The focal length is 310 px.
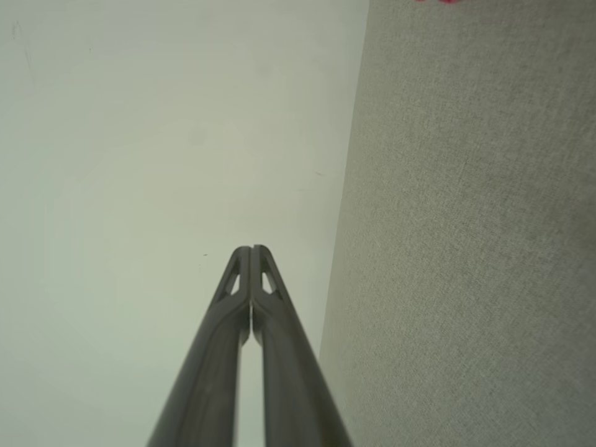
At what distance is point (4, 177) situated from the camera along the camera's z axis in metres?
0.361

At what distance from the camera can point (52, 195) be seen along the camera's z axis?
377 millimetres

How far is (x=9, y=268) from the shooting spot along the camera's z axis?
0.399 metres

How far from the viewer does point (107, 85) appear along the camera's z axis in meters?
0.365

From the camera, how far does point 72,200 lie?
38.4 cm

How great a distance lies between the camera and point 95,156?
0.376m
